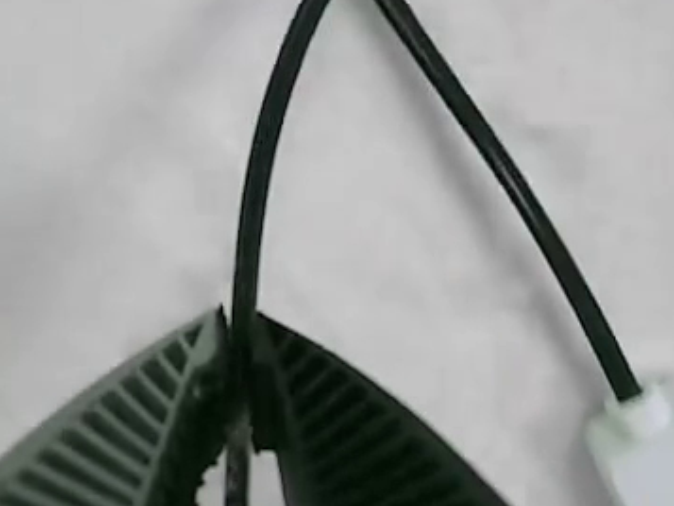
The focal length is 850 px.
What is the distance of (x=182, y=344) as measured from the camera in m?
0.12

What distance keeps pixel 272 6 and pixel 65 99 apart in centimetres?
4.8

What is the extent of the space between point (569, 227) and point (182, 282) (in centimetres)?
8.5

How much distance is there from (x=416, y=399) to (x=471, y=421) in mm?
14

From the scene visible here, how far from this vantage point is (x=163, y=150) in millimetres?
179

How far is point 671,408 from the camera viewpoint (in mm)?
186

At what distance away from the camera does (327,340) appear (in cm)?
19.7

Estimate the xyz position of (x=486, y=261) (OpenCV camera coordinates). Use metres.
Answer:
(0.032, 0.002, 0.188)

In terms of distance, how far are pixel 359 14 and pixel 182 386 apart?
0.288ft

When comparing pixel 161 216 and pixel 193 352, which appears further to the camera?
pixel 161 216

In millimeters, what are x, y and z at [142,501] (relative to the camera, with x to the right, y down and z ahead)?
(-21, 27, 93)

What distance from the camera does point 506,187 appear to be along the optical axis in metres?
0.17

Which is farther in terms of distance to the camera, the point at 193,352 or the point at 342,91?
the point at 342,91

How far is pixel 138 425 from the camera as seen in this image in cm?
10.4

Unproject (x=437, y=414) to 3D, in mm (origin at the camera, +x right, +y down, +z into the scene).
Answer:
(23, 37, 204)

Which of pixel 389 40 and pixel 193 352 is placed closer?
pixel 193 352

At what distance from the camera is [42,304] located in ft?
0.64

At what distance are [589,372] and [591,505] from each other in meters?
0.04

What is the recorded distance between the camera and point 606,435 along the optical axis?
0.20 meters

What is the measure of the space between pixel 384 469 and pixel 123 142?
0.338 feet

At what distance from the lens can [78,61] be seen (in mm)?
171
